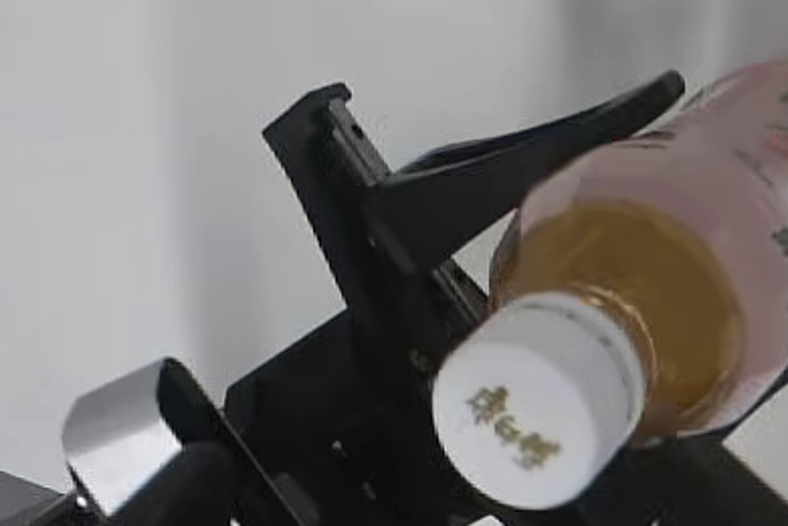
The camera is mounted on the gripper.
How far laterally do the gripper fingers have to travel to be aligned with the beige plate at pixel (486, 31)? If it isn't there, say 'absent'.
absent
